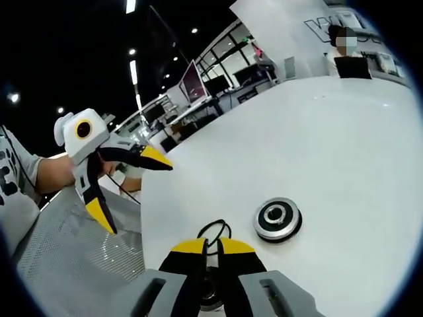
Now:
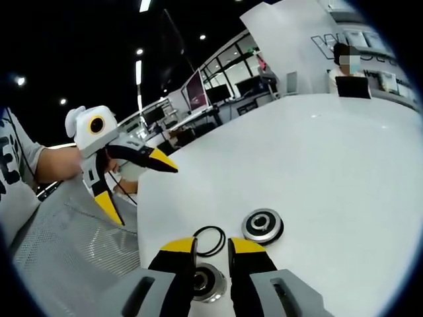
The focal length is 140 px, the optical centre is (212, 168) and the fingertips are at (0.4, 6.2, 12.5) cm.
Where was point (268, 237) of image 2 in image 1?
[286, 232]
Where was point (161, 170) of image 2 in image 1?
[155, 169]
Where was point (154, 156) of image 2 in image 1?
[146, 154]
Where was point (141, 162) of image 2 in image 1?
[134, 162]
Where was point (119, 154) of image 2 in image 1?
[111, 156]
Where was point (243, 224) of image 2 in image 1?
[255, 218]
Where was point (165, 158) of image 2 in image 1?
[160, 155]
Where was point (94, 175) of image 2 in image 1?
[85, 181]
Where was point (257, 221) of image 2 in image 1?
[271, 214]
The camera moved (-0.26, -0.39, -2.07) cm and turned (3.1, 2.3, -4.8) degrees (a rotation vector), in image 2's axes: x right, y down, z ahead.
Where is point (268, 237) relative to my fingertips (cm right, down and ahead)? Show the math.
Same point in image 1: (286, 232)
Lens distortion: too large to triangulate
Depth ~ 11.2 cm
Right of the camera ~ 5.2 cm
Down from the camera ~ 6.5 cm
From the fingertips = (right, down, depth) - fingertips = (5.2, 6.5, 11.2) - (0.4, 6.2, 12.5) = (4.8, 0.3, -1.3) cm
Between the fingers? maybe
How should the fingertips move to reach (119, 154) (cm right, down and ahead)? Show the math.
Same point in image 1: (111, 156)
Lens distortion: too large to triangulate
Depth ~ 18.9 cm
Right of the camera ~ -15.0 cm
Down from the camera ~ -2.3 cm
From the fingertips = (right, down, depth) - fingertips = (-15.0, -2.3, 18.9) - (0.4, 6.2, 12.5) = (-15.4, -8.5, 6.4) cm
Between the fingers? no
